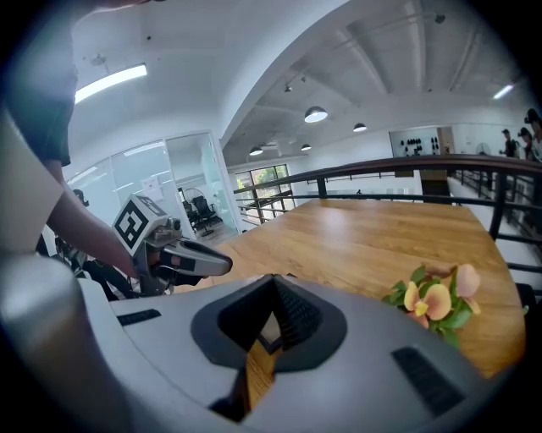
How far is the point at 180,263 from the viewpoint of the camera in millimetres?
152

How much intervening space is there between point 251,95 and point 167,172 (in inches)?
75.48

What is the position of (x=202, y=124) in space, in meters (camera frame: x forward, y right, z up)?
(2.079, -1.394, 1.760)

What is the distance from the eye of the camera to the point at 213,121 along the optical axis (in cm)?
218.9

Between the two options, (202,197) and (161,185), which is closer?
(161,185)

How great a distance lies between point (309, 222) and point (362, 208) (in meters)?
0.293

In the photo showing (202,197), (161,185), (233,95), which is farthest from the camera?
(202,197)

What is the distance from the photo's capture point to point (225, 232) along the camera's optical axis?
316.0 centimetres

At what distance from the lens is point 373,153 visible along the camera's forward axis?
405.9 centimetres

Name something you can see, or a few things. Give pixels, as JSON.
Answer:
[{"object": "plant", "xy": [436, 300]}]

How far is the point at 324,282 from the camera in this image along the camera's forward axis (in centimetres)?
26.1

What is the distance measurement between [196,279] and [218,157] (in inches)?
105.30

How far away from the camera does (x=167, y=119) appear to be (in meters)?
1.659

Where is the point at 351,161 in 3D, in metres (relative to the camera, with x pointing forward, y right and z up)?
(4.826, 3.460, 2.234)

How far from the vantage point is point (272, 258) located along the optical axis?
40.6 cm

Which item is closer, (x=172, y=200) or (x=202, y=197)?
(x=172, y=200)

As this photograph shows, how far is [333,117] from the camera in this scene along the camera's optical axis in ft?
13.243

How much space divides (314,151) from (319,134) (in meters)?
0.921
